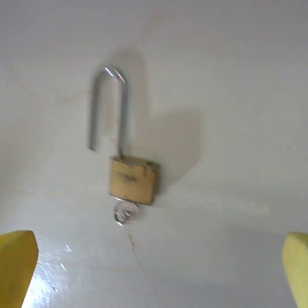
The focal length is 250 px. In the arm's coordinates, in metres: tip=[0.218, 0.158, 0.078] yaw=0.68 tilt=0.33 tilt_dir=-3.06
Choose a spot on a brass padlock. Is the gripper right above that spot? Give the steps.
Brass padlock: at (134, 180)
Spot straight below the gripper: (188, 179)
Gap right in the image ≈ -0.031 m
Gap up in the image ≈ 0.000 m
Image right, in the arm's axes = (cos(yaw), sin(yaw)) = (cos(0.68), sin(0.68)) = (0.778, 0.629)
Image up, in the arm's axes = (-sin(yaw), cos(yaw)) = (-0.629, 0.778)
Move = gap right × image right + gap up × image up = -0.031 × (0.778, 0.629) + 0.000 × (-0.629, 0.778) = (-0.024, -0.019) m
Target = tip + move = (0.218, 0.158) + (-0.024, -0.019) = (0.194, 0.139) m
Distance to move = √((-0.024)² + (-0.019)²) = 0.031 m
Lined up (within 0.02 m)? 0.031 ≥ 0.02, so no
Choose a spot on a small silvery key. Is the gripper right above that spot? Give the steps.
Small silvery key: at (124, 211)
Spot straight below the gripper: (188, 179)
Gap right in the image ≈ -0.045 m
Gap up in the image ≈ -0.030 m
Image right, in the arm's axes = (cos(yaw), sin(yaw)) = (cos(0.68), sin(0.68)) = (0.778, 0.629)
Image up, in the arm's axes = (-sin(yaw), cos(yaw)) = (-0.629, 0.778)
Move = gap right × image right + gap up × image up = -0.045 × (0.778, 0.629) + (-0.030) × (-0.629, 0.778) = (-0.016, -0.052) m
Target = tip + move = (0.218, 0.158) + (-0.016, -0.052) = (0.202, 0.106) m
Distance to move = √((-0.016)² + (-0.052)²) = 0.054 m
Lined up (within 0.02 m)? 0.054 ≥ 0.02, so no
